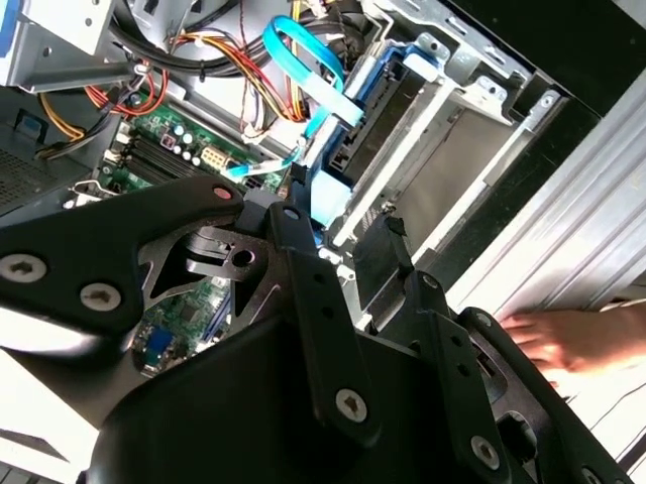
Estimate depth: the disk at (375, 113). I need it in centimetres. 20.5 centimetres
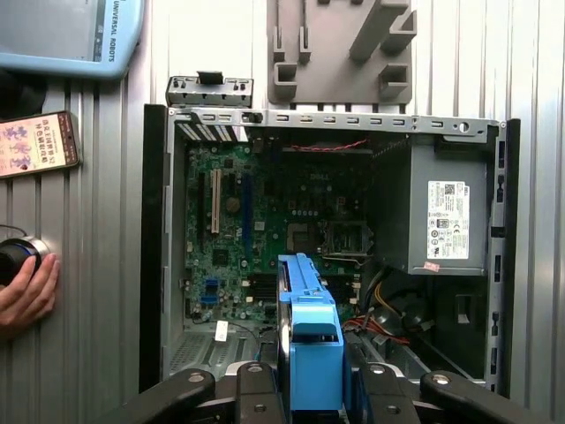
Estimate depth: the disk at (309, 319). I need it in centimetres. 13.7 centimetres
